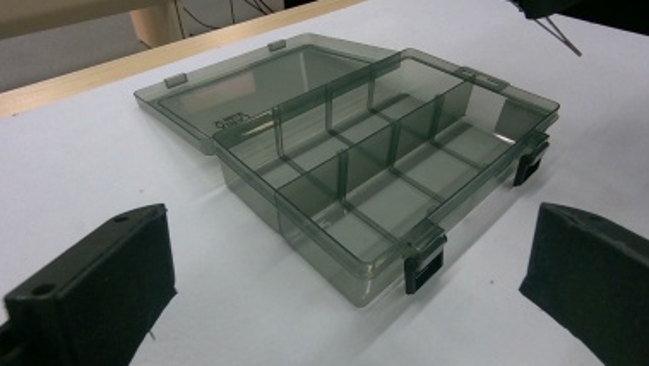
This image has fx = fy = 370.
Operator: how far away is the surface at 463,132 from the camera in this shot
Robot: ~30.3 cm
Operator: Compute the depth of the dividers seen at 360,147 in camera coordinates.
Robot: ~22.8 cm
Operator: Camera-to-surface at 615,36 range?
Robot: ~46.7 cm
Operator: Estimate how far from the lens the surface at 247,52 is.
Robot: ~38.5 cm
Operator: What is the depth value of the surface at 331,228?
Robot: ~22.5 cm
